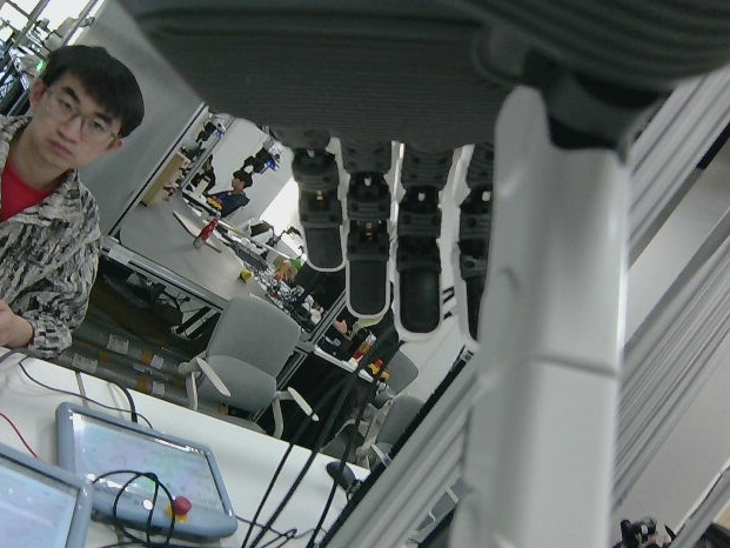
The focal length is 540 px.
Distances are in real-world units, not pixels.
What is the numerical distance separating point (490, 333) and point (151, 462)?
0.965m

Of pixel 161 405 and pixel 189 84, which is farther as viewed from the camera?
pixel 161 405

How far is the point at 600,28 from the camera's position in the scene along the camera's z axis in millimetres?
74

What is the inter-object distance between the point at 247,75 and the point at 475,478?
3.23 inches

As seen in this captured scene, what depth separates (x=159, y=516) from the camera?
81.8 centimetres

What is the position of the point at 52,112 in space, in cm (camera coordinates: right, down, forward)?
(-60.1, -31.1, 103.9)

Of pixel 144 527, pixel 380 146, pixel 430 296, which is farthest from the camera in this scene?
pixel 144 527

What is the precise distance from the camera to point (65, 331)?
1.154 meters

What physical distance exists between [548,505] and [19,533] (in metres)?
0.733

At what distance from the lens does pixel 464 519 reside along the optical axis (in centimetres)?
10.0

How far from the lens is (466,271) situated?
19.8 cm

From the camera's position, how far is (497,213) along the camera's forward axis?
0.313ft

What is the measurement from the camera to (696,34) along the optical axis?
0.075 m

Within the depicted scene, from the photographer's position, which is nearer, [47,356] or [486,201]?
[486,201]

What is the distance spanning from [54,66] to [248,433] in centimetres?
90.0

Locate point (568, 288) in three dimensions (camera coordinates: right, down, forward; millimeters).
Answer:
(32, 2, 85)

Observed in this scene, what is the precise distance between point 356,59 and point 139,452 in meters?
0.978

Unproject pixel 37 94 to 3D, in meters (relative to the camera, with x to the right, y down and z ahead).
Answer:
(-0.637, -0.348, 1.049)

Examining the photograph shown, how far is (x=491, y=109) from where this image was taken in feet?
0.347

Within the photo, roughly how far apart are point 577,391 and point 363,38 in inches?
2.59

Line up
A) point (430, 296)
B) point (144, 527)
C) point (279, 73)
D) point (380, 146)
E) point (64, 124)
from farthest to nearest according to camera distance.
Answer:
point (64, 124) > point (144, 527) > point (430, 296) > point (380, 146) > point (279, 73)

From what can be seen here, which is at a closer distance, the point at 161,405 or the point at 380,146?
the point at 380,146

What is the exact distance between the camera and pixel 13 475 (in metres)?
0.688
